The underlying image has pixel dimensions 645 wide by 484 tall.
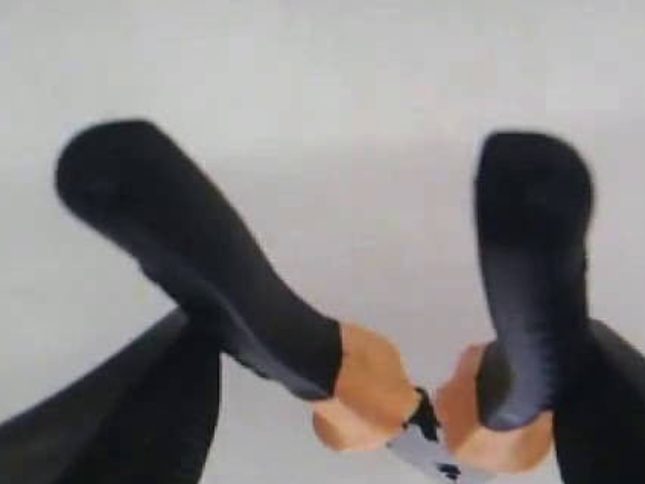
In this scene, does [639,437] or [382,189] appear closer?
[639,437]

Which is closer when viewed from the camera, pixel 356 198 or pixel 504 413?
pixel 504 413

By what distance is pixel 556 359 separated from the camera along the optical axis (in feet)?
0.30

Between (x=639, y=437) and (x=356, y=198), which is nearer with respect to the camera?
(x=639, y=437)

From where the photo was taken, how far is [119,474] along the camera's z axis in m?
0.08

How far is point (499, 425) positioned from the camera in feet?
0.38

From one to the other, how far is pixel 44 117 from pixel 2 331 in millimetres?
64

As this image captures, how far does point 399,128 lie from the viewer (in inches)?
9.15

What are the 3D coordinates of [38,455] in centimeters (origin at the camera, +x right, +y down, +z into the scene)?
(-2.6, 2.0, 7.5)

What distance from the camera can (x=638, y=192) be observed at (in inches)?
10.10

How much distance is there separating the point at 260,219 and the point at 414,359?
0.244ft

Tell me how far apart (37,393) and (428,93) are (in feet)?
0.49

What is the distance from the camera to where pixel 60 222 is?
8.73 inches

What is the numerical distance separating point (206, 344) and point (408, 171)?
14.0cm

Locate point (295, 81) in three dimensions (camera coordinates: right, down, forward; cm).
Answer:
(-0.8, -4.8, 22.1)

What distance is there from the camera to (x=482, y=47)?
0.752 ft

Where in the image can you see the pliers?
(528, 270)

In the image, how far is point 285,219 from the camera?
0.23 meters
